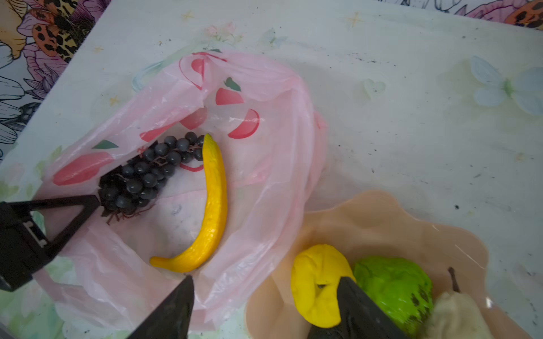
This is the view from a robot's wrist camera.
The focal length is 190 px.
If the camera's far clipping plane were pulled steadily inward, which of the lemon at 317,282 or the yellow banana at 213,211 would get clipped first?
the yellow banana
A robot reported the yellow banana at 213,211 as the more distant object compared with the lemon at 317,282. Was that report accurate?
yes
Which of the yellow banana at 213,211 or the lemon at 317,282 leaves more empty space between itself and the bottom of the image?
the yellow banana
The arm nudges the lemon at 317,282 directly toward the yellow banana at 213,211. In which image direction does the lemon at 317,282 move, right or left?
left
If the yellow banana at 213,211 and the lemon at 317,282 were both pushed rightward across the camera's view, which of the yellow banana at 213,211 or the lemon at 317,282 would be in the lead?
the lemon
